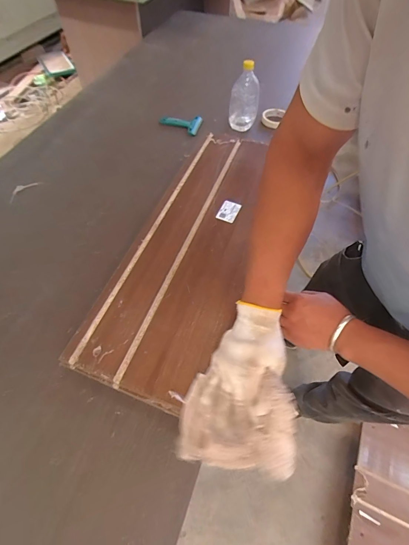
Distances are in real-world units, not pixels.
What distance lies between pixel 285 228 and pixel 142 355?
30.0cm

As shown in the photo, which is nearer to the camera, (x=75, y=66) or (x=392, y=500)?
(x=392, y=500)

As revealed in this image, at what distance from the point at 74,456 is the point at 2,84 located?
259.0cm

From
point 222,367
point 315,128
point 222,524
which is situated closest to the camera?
point 315,128

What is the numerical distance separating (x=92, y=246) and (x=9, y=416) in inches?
14.75

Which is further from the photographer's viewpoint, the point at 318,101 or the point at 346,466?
the point at 346,466

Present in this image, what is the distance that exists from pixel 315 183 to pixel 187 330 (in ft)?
0.993

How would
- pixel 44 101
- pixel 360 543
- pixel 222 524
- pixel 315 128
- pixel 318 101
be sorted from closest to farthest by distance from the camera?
pixel 318 101, pixel 315 128, pixel 360 543, pixel 222 524, pixel 44 101

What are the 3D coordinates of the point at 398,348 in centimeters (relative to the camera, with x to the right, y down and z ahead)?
(24.4, 9.5, 37.1)

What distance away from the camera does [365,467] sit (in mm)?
913

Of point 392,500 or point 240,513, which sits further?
point 240,513

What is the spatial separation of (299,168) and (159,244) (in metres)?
0.330

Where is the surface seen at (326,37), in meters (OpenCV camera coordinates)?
(0.114, -0.218, 0.274)

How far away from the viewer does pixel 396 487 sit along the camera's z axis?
0.880m

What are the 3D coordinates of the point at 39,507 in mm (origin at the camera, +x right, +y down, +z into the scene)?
(-249, 355, 444)

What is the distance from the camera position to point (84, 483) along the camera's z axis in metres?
0.464

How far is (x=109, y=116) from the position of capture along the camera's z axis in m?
1.014

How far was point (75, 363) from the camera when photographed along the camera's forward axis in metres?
0.477

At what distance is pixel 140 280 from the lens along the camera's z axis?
0.557 metres

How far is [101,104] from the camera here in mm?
1010

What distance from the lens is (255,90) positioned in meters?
0.936

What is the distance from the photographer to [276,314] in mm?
436

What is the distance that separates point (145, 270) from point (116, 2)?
140.6 centimetres
